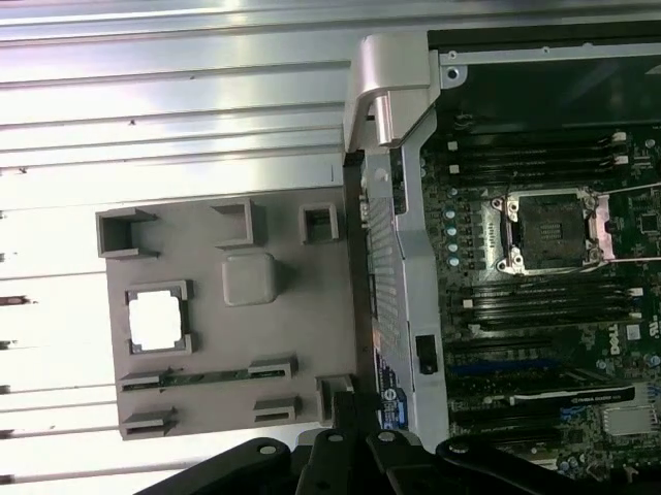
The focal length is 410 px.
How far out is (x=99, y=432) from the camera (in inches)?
14.44

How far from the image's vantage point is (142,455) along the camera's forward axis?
36.6 cm

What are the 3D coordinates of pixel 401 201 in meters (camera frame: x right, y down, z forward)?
(0.040, -0.029, 0.225)

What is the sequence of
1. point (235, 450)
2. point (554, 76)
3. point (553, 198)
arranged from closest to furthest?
point (235, 450)
point (554, 76)
point (553, 198)

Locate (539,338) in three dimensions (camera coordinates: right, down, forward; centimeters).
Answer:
(18.6, 7.5, 35.9)

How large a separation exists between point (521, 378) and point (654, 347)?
0.150 m

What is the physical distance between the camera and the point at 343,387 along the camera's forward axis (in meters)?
0.349

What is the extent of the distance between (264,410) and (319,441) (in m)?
0.256

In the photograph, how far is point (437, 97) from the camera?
0.705 feet

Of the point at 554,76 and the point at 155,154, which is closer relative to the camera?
the point at 554,76

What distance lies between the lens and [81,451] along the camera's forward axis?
0.366 m

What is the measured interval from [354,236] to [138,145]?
0.217 metres

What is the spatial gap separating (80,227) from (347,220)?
0.806ft

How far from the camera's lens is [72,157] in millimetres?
376

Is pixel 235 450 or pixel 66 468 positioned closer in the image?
pixel 235 450

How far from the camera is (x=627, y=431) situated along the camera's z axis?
35.2 cm

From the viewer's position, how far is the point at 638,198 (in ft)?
1.203

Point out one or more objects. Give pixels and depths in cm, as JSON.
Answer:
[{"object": "motherboard", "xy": [547, 230], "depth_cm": 36.2}]
